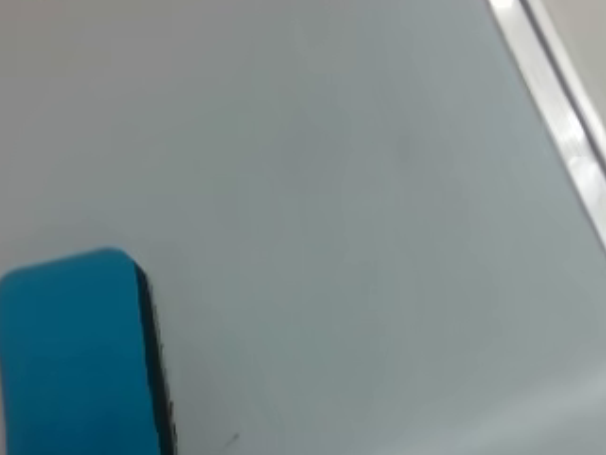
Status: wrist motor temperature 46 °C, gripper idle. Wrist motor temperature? 46 °C
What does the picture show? A close view of a plain grey surface with a rounded blue object at the lower left and a silvery metal edge at the upper right.
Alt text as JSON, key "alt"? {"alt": "A blue block with a dark side on a smooth grey surface, with a shiny metal strip at the upper right"}
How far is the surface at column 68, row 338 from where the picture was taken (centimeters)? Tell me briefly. Roughly 40.7 cm from the viewpoint.
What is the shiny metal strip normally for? It looks like a frame or trim, which normally covers and protects the edge of a panel.
